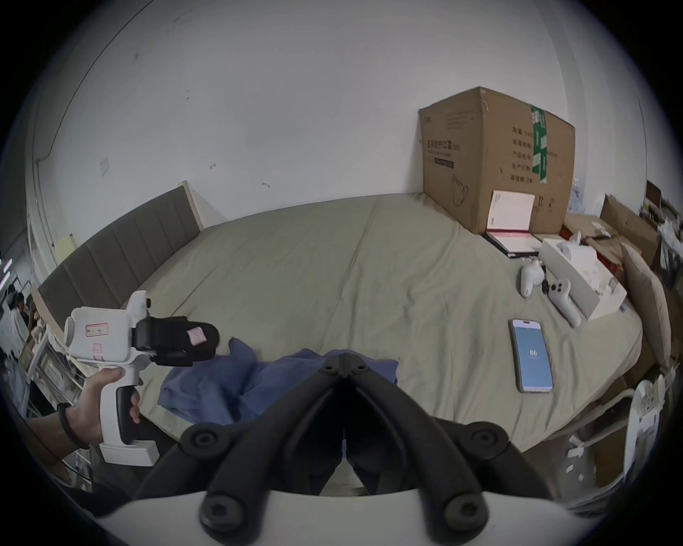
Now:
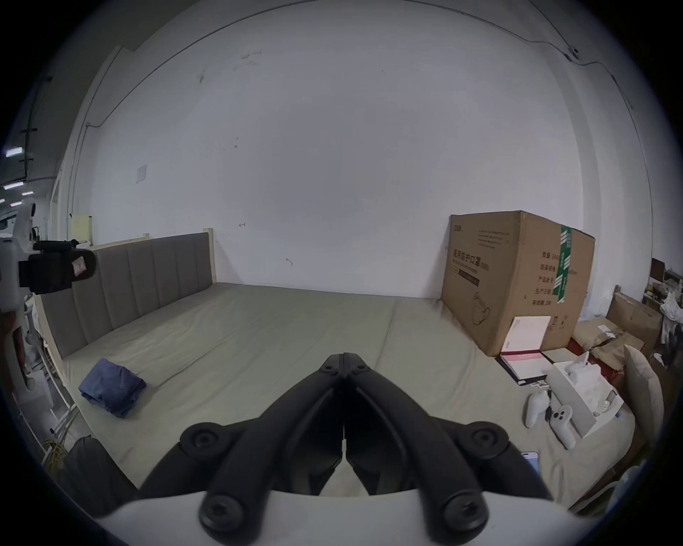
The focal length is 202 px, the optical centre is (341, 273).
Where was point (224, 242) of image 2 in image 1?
[201, 189]
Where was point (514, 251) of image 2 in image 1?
[480, 125]
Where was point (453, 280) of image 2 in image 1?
[431, 170]
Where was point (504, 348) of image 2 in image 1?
[489, 224]
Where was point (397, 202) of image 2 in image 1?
[359, 104]
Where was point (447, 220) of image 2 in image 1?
[416, 115]
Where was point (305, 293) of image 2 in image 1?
[288, 210]
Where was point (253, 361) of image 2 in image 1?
[243, 272]
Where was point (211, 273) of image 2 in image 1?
[196, 221]
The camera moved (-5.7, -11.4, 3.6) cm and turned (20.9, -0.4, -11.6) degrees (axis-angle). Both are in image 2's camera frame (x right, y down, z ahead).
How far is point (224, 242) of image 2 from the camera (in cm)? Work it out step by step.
In image 1: (201, 189)
Lens distortion: too large to triangulate
Estimated depth ≈ 121.7 cm
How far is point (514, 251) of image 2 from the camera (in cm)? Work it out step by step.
In image 1: (480, 125)
Lens distortion: too large to triangulate
Estimated depth ≈ 47.3 cm
